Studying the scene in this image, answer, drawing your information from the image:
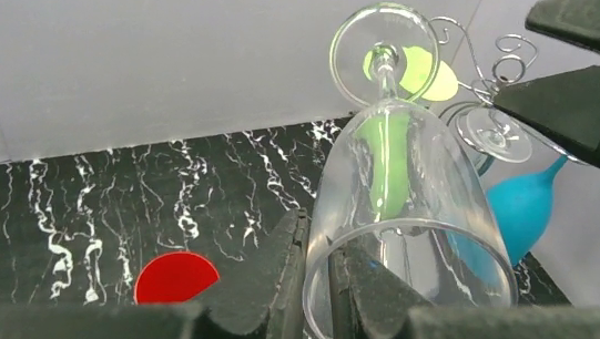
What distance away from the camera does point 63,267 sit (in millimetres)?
636

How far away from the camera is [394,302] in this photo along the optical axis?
0.262ft

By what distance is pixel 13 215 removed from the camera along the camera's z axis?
675 millimetres

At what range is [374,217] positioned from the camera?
12.4 centimetres

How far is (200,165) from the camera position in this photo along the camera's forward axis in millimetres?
800

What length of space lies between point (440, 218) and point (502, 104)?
0.198 meters

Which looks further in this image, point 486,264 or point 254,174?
point 254,174

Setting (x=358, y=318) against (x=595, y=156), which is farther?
(x=595, y=156)

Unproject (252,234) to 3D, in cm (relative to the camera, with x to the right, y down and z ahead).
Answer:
(-7.0, 9.7, 72.7)

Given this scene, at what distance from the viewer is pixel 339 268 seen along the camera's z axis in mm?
99

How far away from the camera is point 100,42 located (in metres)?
0.660

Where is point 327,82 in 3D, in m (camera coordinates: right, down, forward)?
(0.052, -0.159, 0.877)

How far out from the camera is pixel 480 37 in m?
0.891

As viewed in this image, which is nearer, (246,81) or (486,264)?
(486,264)

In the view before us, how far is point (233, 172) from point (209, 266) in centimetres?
32.7

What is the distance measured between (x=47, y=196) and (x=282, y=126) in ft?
1.322

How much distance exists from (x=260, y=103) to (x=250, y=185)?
156mm

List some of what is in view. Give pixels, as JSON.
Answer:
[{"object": "glass wall", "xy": [406, 174]}]
